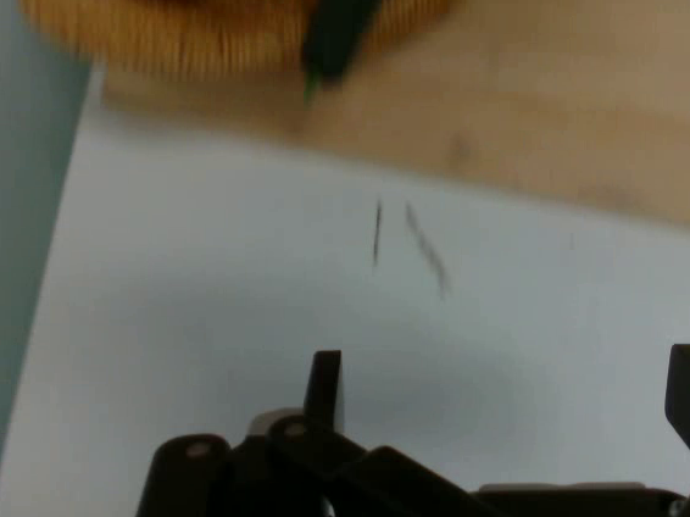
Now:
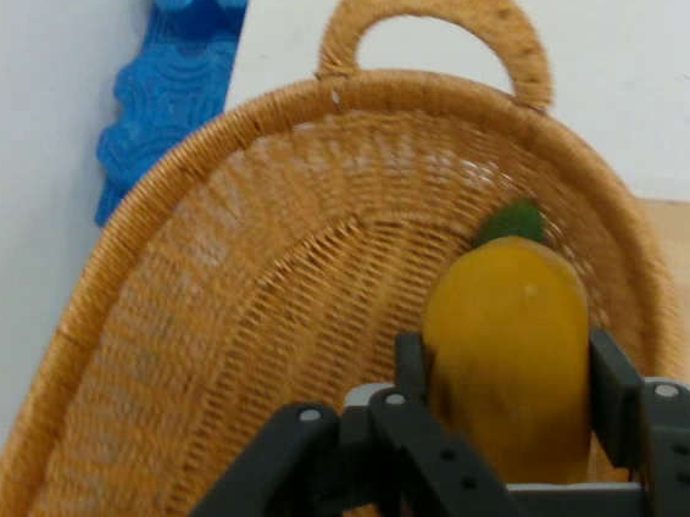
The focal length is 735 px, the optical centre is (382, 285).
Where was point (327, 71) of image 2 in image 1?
out of view
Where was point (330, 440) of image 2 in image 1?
on the gripper
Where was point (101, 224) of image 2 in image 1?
out of view
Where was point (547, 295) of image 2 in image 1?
out of view
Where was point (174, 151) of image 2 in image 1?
out of view
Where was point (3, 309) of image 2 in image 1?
out of view
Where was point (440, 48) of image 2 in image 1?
out of view
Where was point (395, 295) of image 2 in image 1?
out of view
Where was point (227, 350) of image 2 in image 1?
out of view
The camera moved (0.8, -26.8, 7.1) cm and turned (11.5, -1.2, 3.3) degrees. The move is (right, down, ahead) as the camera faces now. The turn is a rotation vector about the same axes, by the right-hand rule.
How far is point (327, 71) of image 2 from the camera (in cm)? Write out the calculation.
In image 1: out of view, so can't triangulate
Estimated depth ≈ 34.2 cm
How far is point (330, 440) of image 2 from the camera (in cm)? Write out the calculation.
In image 1: it moves with the camera, so can't triangulate
Estimated depth ≈ 13.9 cm
